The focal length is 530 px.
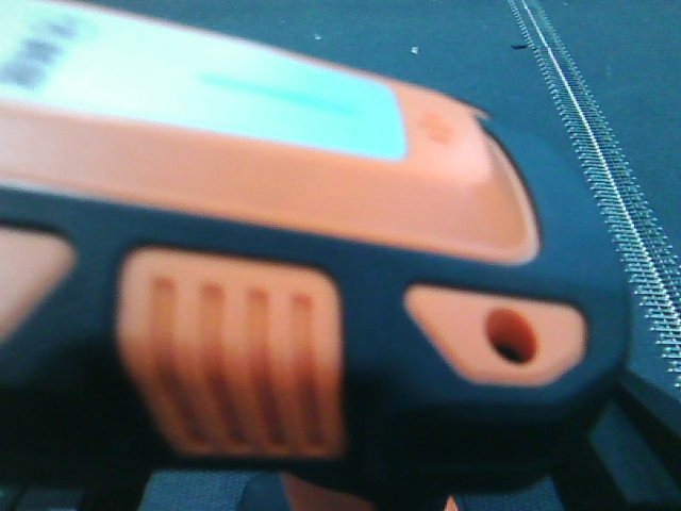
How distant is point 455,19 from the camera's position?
20.05 inches

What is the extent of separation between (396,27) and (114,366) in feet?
1.663

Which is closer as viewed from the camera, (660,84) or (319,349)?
(319,349)

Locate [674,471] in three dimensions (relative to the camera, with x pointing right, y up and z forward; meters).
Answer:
(0.043, -0.030, 0.067)

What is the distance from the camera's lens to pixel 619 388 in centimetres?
7.6

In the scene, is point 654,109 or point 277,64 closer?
point 277,64

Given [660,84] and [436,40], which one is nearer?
[660,84]

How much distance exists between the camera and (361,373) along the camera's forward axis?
0.049 metres

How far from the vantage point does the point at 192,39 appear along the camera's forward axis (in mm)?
63

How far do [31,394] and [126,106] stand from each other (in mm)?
28

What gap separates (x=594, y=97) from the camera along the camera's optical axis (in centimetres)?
39.3

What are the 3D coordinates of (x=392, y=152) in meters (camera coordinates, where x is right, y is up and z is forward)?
(0.006, 0.009, 0.057)

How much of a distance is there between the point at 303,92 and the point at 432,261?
0.026 meters

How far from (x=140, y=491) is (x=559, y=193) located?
8.0 centimetres

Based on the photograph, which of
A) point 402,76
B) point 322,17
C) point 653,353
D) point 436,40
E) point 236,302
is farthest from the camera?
point 322,17

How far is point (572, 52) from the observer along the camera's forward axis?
44.8cm

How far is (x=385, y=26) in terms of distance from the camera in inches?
19.86

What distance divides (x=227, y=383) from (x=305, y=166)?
22mm

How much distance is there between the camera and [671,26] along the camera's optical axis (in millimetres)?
478

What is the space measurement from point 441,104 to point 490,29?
1.554 feet

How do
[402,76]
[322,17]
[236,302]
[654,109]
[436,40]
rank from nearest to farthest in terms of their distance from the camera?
[236,302] < [654,109] < [402,76] < [436,40] < [322,17]

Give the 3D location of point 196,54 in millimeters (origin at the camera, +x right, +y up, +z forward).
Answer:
(-17, 21, 62)

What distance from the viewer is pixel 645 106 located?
381 mm
